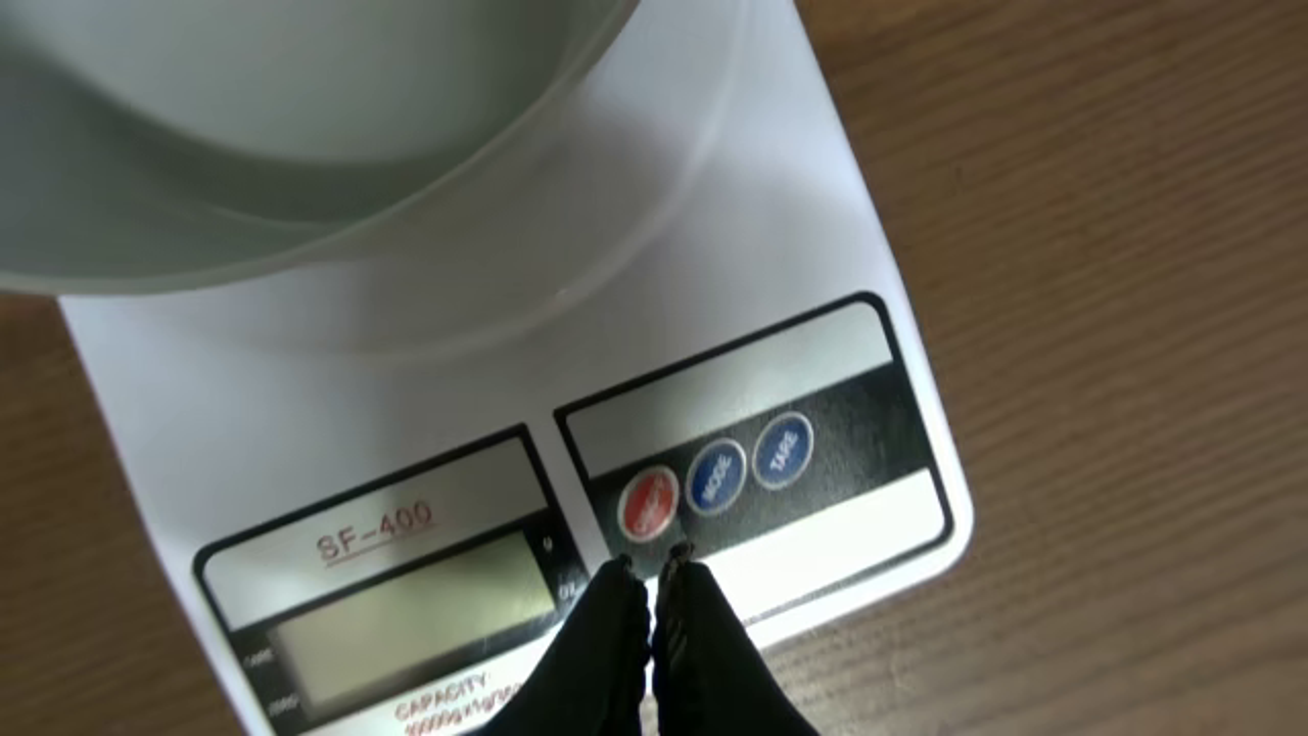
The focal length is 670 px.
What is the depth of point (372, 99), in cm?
11.9
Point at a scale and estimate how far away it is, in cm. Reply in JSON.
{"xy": [401, 458], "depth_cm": 12.6}
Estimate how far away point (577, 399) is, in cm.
12.8
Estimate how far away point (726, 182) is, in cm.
12.9
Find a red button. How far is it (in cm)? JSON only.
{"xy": [646, 503], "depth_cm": 13.2}
